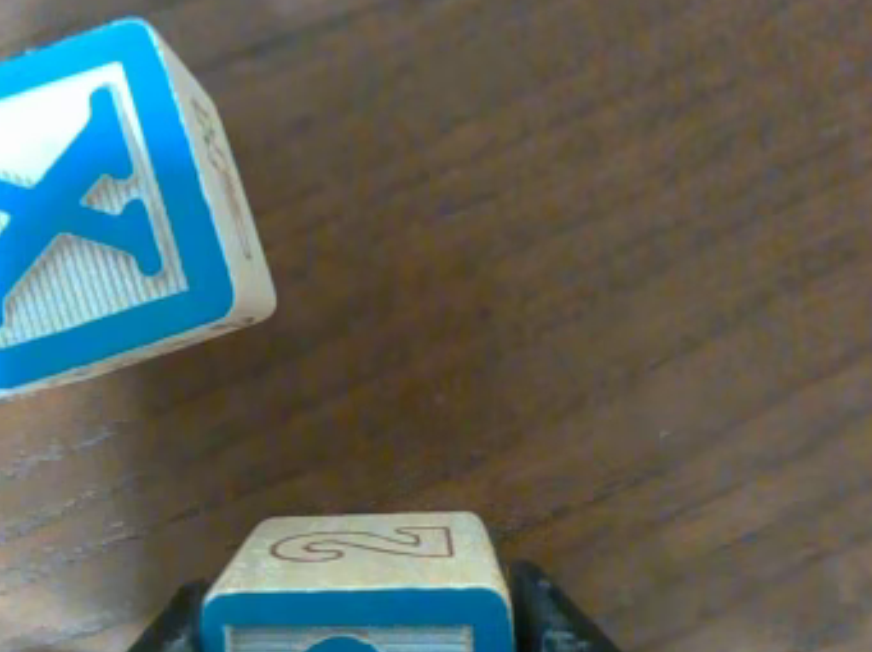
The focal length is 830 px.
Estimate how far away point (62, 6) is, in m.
0.11
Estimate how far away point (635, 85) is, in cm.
10.7
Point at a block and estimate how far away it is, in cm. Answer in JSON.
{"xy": [54, 159], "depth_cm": 7.9}
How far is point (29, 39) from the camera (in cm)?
11.1
